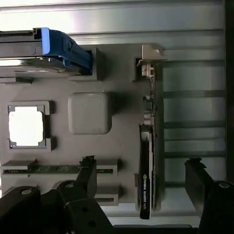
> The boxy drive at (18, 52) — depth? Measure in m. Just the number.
0.15
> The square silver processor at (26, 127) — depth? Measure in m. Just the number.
0.29
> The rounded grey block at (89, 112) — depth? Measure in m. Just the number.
0.16
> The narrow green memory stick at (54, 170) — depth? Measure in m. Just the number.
0.28
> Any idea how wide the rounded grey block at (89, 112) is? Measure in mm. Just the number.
30
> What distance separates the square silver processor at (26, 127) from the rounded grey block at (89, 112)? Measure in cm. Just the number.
17
